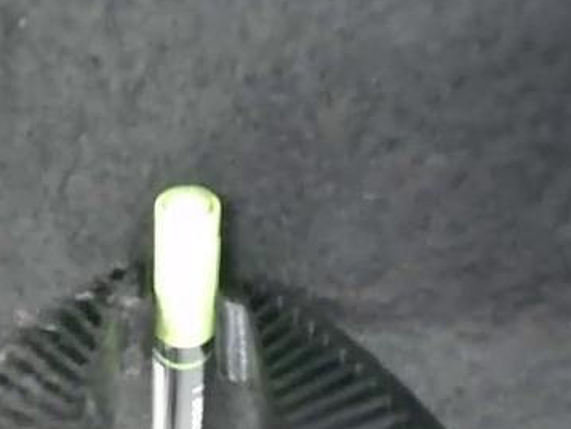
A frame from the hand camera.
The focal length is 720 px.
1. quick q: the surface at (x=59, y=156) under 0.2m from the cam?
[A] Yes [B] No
[A] Yes
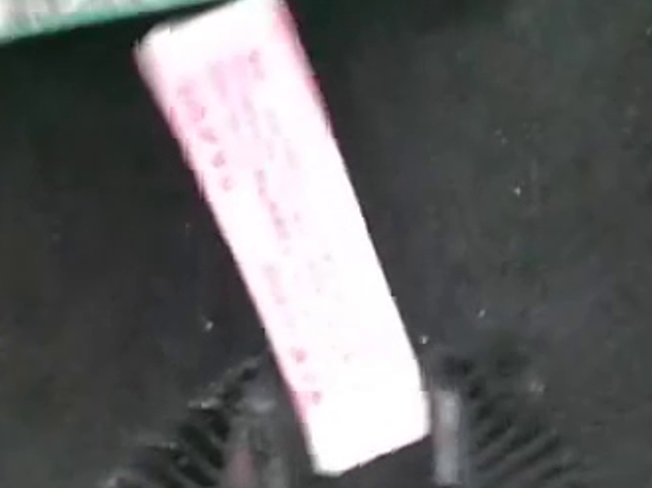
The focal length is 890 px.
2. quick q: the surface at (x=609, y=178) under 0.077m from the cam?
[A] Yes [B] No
[B] No
